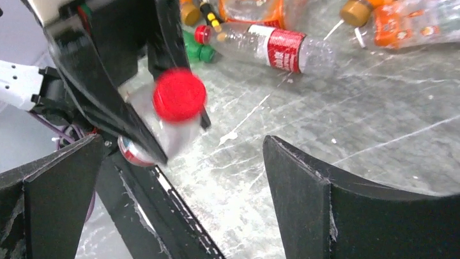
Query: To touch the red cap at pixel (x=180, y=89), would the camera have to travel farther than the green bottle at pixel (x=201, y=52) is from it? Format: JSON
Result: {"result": "no"}
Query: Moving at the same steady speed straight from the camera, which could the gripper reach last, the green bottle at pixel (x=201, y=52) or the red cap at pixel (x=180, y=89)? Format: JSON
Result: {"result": "the green bottle"}
